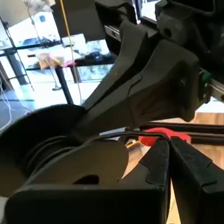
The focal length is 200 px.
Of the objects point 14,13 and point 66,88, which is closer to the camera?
point 66,88

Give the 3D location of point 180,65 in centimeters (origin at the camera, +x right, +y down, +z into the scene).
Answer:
(4.0, -2.8, 11.3)

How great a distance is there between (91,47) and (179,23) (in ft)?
7.978

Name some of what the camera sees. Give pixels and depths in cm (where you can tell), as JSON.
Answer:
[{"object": "puck", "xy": [39, 156], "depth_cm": 11.2}, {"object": "cord", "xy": [132, 132]}]

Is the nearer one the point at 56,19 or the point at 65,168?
the point at 65,168

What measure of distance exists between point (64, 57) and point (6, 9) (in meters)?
2.436

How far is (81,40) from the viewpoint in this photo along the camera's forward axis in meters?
2.645

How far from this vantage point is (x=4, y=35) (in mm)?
3986

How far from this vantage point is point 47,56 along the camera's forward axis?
2.230m

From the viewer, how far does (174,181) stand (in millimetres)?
88

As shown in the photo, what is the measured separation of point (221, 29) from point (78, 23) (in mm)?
3543

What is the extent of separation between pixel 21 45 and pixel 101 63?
2.653 metres

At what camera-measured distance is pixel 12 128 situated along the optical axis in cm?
10.7

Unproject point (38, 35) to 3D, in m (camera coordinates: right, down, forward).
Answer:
(-1.278, -1.350, 3.827)

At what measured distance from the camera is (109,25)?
19.2 centimetres

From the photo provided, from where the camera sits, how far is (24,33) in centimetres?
392.0

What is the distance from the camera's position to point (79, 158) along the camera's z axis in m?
0.106

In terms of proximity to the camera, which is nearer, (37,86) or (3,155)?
(3,155)
